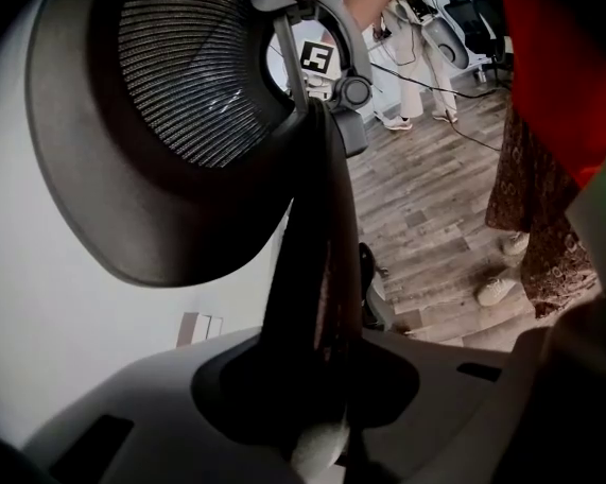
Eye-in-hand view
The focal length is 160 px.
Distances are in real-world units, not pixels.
- Next, the distance between pixel x=447, y=269 and pixel x=428, y=169.
- 78.8 cm
- what is distance of pixel x=447, y=269 to the camera
- 68.8 cm
- which of pixel x=414, y=318 and pixel x=428, y=169 does the camera see from farther away
- pixel x=428, y=169
- How much is the distance from pixel x=440, y=293 to pixel x=374, y=212?
- 74.4 cm
